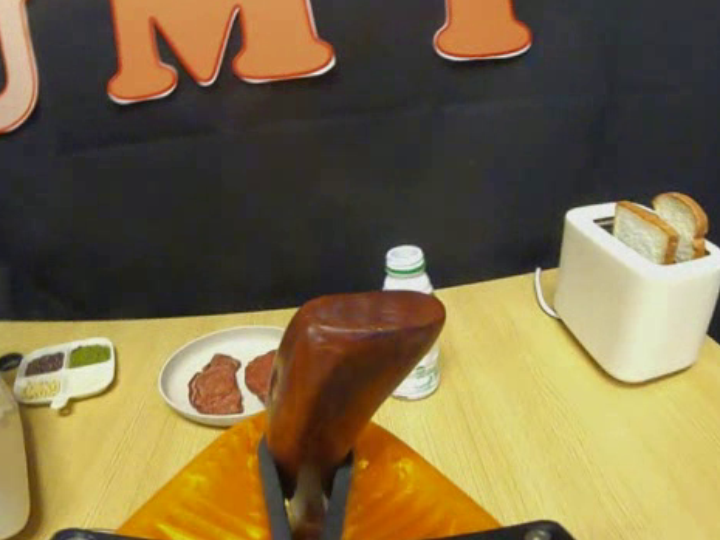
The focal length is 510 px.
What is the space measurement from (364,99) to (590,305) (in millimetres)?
470

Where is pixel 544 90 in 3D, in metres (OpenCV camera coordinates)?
(0.312, -0.317, 0.722)

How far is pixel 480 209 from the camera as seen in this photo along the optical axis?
2.693 feet

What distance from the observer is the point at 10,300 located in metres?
0.889

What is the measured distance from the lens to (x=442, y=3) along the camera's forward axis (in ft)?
2.112

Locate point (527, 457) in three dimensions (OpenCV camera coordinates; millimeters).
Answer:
(169, 217, 444)

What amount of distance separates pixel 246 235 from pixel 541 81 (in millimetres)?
574

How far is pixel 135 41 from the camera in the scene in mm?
632

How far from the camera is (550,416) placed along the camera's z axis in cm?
49.0

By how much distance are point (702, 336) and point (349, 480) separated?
1.761 ft

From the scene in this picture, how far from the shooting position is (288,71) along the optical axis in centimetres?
68.2

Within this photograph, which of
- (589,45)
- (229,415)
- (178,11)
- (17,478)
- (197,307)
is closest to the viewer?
(17,478)

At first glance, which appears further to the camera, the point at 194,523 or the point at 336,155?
the point at 336,155

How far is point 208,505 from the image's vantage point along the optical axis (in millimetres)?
91

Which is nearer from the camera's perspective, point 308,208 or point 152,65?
point 152,65

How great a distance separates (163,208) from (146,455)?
1.566 ft

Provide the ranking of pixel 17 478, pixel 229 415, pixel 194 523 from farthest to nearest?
pixel 229 415 > pixel 17 478 > pixel 194 523

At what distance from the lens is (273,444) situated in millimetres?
108

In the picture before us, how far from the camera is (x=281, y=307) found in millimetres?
895

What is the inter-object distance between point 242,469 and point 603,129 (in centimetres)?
85.7

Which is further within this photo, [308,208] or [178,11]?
[308,208]

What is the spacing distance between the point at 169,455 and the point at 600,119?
855 millimetres

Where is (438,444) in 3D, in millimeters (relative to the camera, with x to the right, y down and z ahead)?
(86, 209, 485)
